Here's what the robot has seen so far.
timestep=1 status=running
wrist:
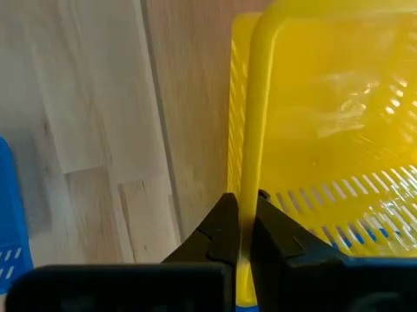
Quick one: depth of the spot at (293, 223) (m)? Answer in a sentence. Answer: It's 0.078 metres away.
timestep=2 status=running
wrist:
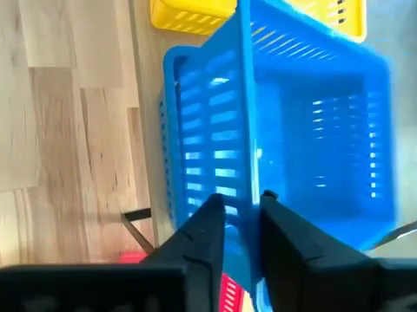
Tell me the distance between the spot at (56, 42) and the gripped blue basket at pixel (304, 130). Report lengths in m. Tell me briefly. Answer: About 0.261 metres apart.
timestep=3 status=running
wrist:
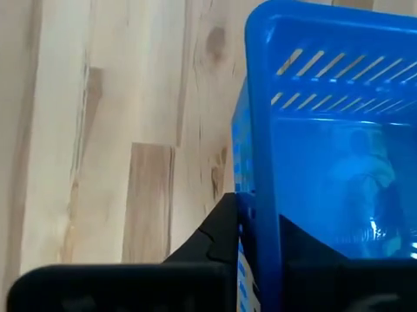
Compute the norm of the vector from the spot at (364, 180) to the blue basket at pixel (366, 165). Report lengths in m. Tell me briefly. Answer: About 0.011 metres.
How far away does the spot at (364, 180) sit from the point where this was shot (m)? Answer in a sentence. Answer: I'd say 0.184 metres.
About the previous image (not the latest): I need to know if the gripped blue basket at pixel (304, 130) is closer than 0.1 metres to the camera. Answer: No.
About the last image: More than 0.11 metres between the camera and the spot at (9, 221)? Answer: Yes.
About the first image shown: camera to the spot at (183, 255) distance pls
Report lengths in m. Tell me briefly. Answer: Somewhere near 0.061 metres.
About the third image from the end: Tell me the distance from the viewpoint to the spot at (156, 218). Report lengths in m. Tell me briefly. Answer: Estimated at 0.297 metres.
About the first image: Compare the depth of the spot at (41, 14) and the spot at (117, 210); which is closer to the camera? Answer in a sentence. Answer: The spot at (41, 14) is the nearer one.
